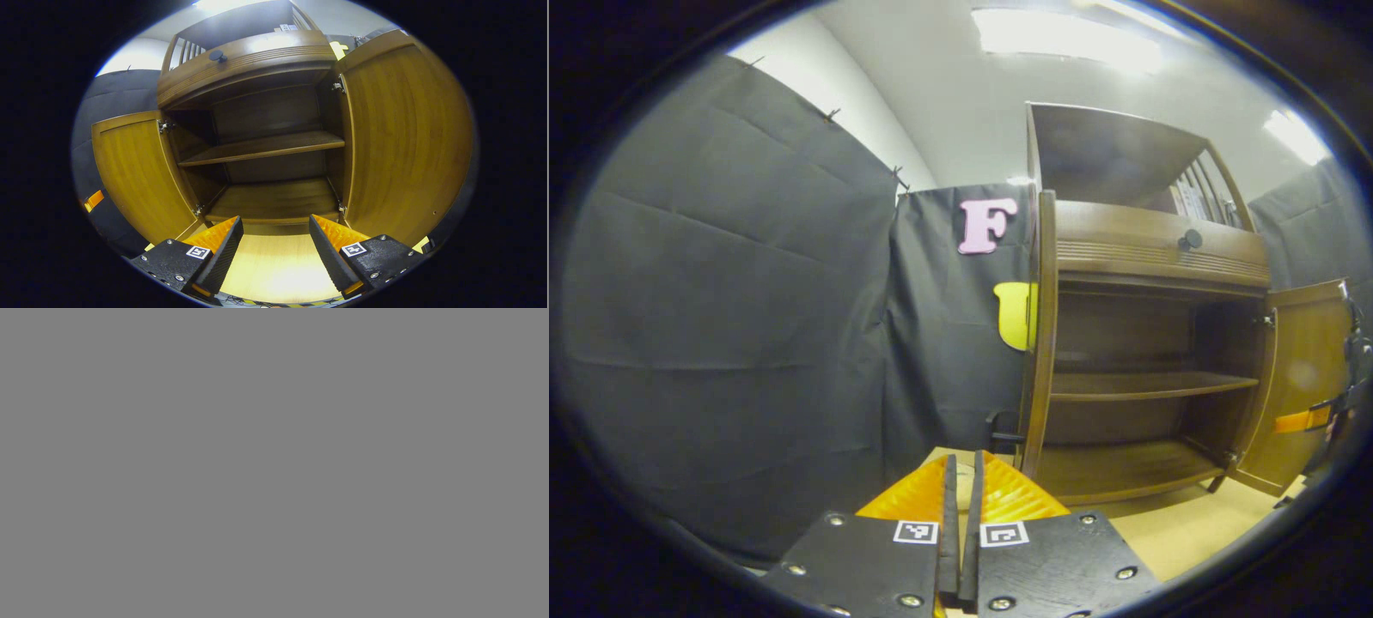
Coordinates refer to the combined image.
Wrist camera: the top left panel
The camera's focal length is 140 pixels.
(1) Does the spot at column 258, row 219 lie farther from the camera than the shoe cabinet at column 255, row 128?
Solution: no
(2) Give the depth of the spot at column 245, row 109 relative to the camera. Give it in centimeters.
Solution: 61 cm
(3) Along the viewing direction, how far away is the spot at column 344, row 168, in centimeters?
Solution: 36 cm
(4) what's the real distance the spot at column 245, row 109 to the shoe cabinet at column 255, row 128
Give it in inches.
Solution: 5 in
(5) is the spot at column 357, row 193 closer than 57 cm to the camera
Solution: yes
